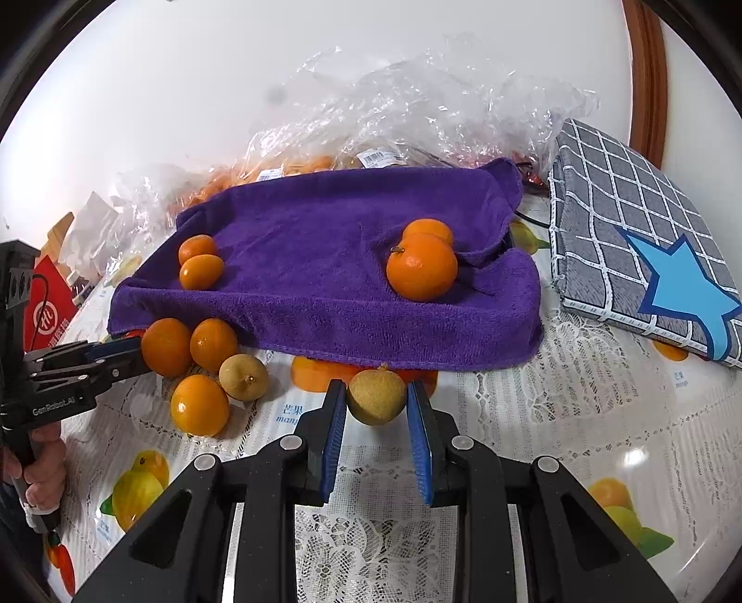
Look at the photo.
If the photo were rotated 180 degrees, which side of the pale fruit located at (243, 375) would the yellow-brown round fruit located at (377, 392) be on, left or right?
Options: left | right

left

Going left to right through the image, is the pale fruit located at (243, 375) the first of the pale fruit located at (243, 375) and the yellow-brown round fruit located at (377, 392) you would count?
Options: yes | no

yes

